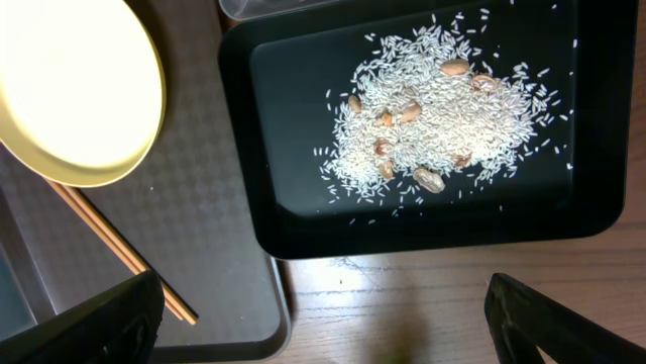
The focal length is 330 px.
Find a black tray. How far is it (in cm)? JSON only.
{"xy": [293, 54], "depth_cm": 26.7}
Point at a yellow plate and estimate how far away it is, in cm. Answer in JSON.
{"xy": [84, 92], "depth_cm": 30.0}
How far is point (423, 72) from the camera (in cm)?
25.5
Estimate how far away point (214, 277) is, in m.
0.334
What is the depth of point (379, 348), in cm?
33.3
